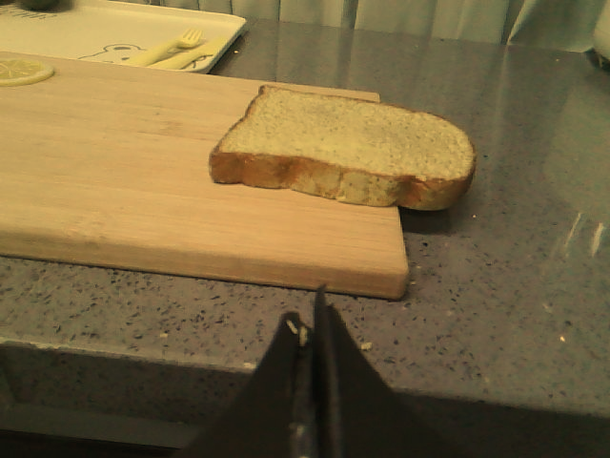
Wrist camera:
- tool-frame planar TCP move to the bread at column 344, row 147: 0.8 inches to the right, 0.6 inches up
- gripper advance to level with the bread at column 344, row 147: 6.2 inches
